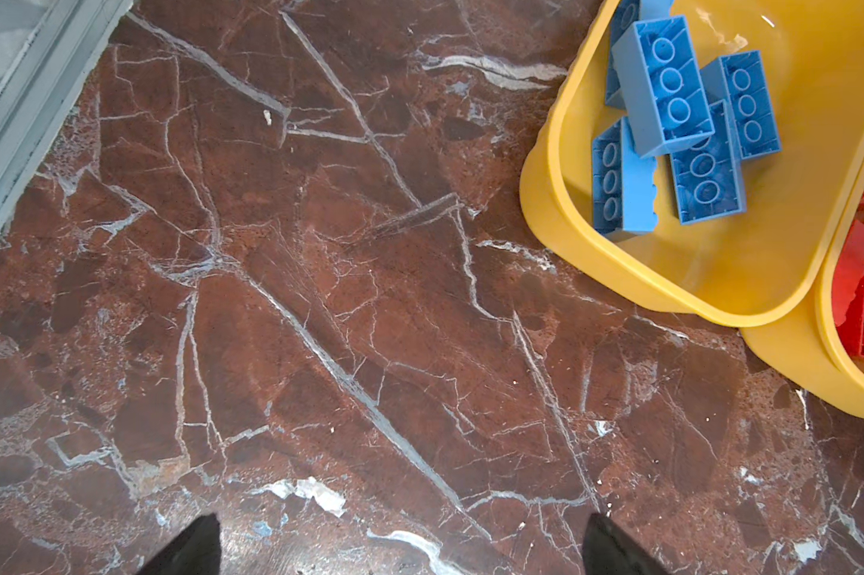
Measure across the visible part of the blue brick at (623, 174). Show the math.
Physical size: about 6.2 cm
Edges: (623, 118), (624, 230)
Size in the image = sqrt((624 - 623)^2 + (230 - 118)^2) = 112 px
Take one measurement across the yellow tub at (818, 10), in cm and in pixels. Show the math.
Physical size: about 16.5 cm
Edges: (585, 40), (858, 171)
Size in the image = sqrt((858 - 585)^2 + (171 - 40)^2) = 303 px
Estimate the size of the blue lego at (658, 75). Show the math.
Physical size: about 6.9 cm
Edges: (645, 21), (677, 151)
Size in the image = sqrt((677 - 645)^2 + (151 - 21)^2) = 134 px
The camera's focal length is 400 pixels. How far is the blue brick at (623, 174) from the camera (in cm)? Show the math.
Depth = focal length * physical size / size in the image = 400 * 6.2 / 112 = 22.1 cm
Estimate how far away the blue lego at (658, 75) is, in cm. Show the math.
Depth = focal length * physical size / size in the image = 400 * 6.9 / 134 = 20.6 cm
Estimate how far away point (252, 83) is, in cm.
24.5
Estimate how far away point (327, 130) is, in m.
0.25
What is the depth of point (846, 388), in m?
0.23
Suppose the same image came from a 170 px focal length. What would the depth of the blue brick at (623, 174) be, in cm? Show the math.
Depth = focal length * physical size / size in the image = 170 * 6.2 / 112 = 9.4 cm
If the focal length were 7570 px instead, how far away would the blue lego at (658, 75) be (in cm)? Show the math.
Depth = focal length * physical size / size in the image = 7570 * 6.9 / 134 = 389.8 cm
